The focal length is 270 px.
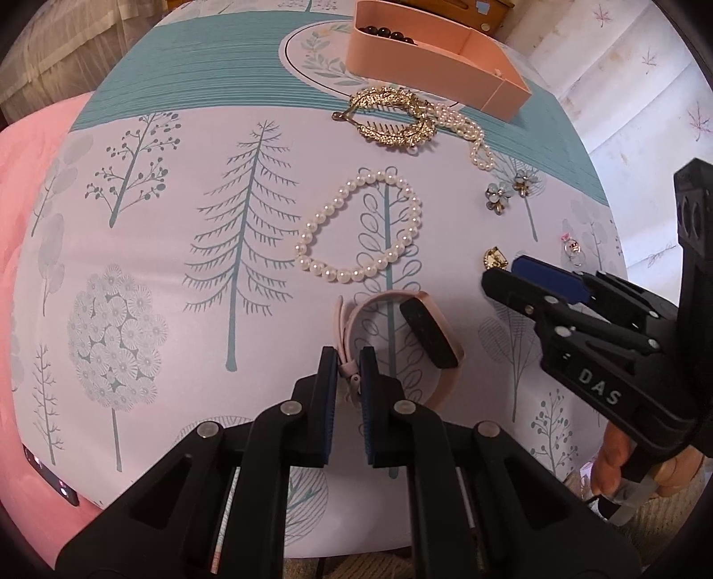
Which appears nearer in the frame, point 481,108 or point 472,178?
point 472,178

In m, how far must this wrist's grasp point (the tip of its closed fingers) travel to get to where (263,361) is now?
0.045

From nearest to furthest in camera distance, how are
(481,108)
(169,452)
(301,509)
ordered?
(169,452) → (301,509) → (481,108)

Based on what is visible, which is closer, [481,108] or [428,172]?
[428,172]

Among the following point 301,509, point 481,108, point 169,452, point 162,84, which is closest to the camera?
point 169,452

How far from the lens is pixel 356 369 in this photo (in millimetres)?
129

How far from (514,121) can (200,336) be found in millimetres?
352

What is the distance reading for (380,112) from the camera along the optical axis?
7.43 inches

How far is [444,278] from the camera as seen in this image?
0.531 feet

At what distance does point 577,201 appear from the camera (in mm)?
220

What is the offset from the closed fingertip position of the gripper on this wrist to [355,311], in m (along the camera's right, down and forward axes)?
(0.003, -0.018, 0.014)

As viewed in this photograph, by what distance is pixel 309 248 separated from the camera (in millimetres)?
152

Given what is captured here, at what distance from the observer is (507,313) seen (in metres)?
0.165

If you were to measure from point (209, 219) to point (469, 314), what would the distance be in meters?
0.169

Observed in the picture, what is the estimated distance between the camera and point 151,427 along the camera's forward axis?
11.0 cm

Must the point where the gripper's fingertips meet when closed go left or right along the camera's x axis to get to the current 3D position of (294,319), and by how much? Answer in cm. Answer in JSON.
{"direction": "left", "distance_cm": 2.9}

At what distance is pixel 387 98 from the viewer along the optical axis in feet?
0.623

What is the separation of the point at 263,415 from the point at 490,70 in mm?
390

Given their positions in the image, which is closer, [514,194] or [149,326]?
[149,326]

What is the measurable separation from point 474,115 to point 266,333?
26.3cm

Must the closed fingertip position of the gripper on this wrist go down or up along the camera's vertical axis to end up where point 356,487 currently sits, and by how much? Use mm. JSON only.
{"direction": "down", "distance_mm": 82}

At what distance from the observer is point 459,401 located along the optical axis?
14.5 cm

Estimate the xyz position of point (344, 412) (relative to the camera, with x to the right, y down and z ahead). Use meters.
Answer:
(-0.003, 0.070, 0.134)

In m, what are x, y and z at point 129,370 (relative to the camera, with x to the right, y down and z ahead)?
(-0.129, 0.053, 0.115)

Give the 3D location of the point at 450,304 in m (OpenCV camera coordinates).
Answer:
(0.061, 0.015, 0.158)

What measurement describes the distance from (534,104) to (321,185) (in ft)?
1.148

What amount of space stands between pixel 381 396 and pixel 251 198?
13.0 cm
